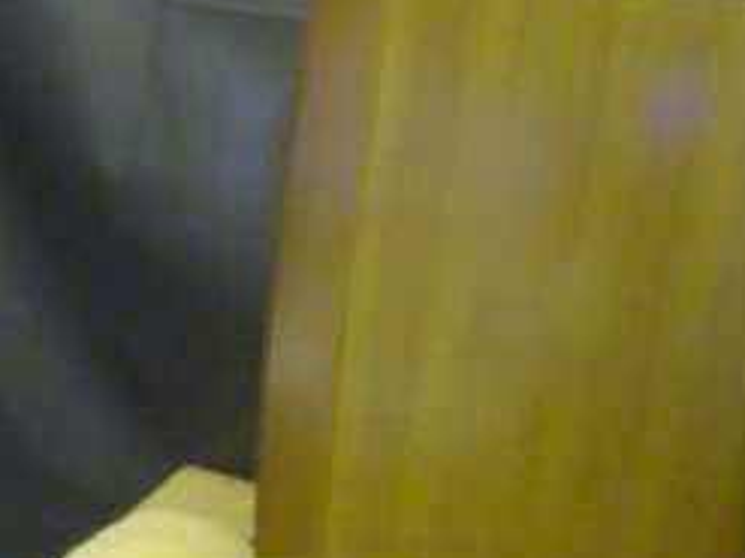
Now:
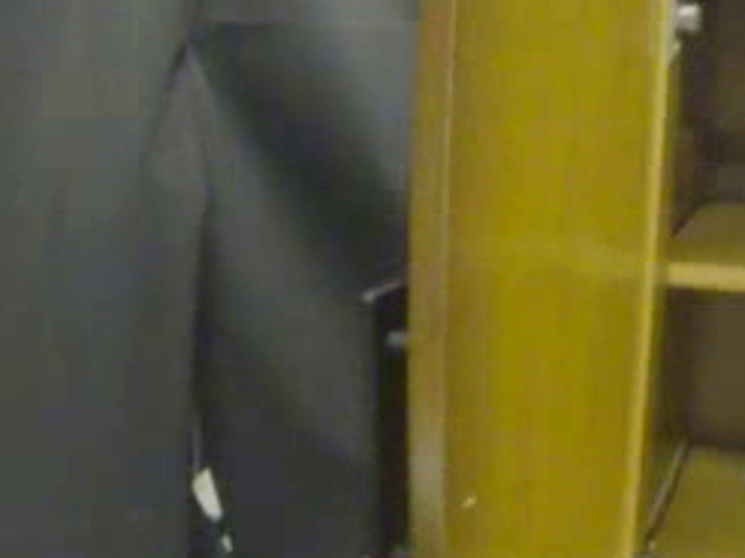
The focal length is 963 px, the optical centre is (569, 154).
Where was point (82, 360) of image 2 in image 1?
out of view
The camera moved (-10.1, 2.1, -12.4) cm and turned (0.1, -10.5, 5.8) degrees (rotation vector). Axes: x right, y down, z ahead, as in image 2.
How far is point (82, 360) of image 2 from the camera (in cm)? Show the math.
Same point in image 1: out of view, so can't triangulate
Estimated depth ≈ 95.4 cm
